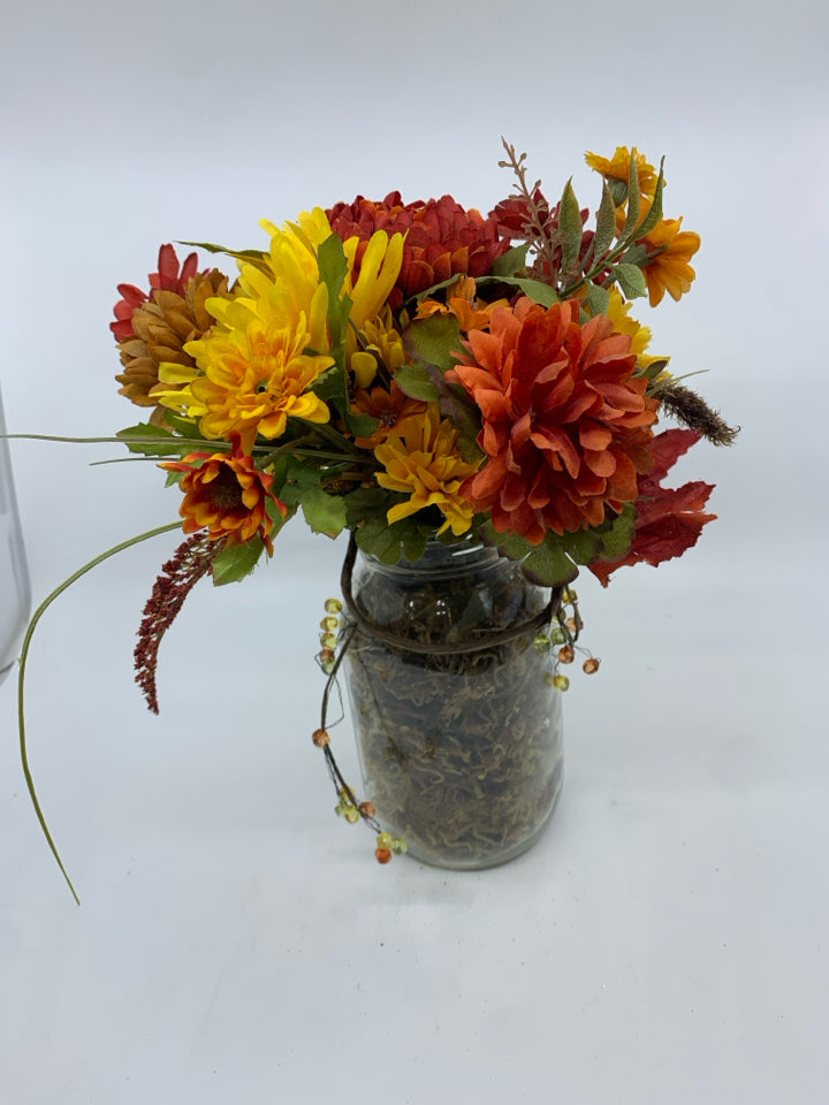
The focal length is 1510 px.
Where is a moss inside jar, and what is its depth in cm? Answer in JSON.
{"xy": [455, 705], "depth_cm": 75.2}
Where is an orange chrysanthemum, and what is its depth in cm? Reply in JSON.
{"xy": [555, 420], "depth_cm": 55.1}
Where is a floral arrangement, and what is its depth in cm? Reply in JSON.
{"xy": [418, 390], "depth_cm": 59.6}
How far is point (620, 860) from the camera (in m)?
0.847
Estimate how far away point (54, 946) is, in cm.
82.0
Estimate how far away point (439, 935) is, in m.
0.806
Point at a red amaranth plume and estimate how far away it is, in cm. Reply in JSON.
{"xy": [170, 606], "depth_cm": 61.0}
